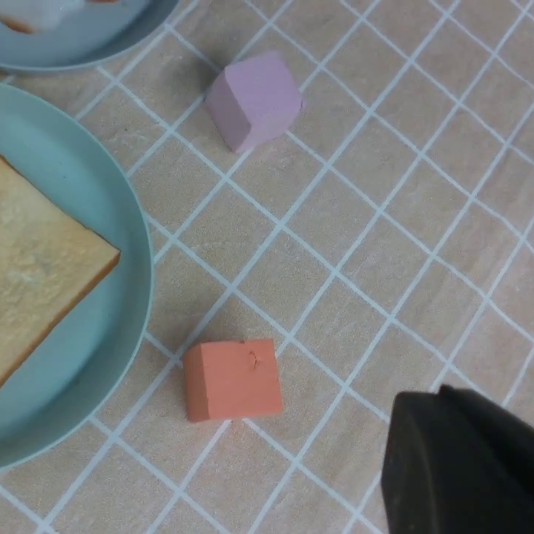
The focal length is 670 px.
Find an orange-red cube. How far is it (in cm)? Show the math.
Position in the image: (232, 380)
Edges: (184, 383), (279, 376)
Size in pixels = √((279 - 184)² + (383 - 376)²) = 95 px
Actual size ≈ 4.5 cm
Distance from the camera = focal length · actual size / size in pixels = 670 · 4.5 / 95 = 31.7 cm
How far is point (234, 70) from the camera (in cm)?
34.7
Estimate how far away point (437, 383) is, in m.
0.362
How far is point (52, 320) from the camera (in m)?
0.307
